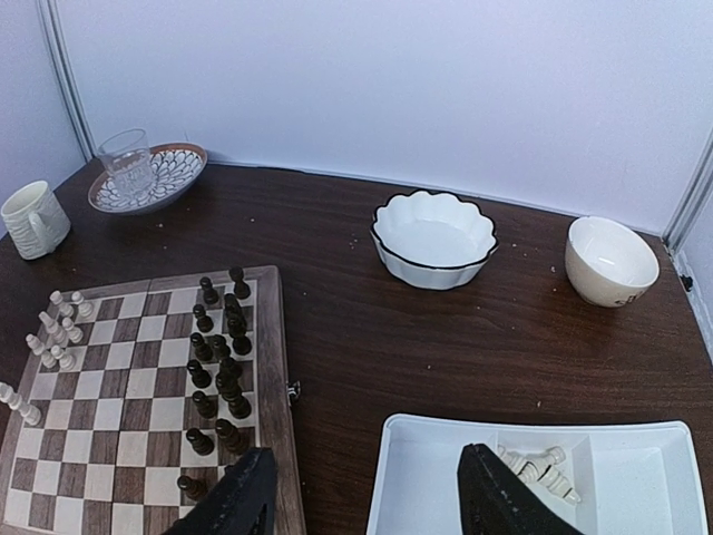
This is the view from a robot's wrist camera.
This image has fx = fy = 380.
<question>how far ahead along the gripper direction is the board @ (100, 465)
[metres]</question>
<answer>0.074</answer>
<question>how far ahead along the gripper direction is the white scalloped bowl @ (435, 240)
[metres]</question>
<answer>0.356</answer>
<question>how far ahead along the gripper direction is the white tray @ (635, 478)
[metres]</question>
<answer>0.074</answer>
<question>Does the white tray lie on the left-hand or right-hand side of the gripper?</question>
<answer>right</answer>
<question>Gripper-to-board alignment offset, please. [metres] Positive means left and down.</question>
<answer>[0.207, 0.145]</answer>
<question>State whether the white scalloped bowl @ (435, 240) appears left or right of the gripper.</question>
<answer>right</answer>
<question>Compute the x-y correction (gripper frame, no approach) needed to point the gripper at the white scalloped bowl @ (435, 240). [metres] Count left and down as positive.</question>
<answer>[-0.084, 0.064]</answer>
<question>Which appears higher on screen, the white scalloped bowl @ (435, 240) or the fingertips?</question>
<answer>the white scalloped bowl @ (435, 240)</answer>
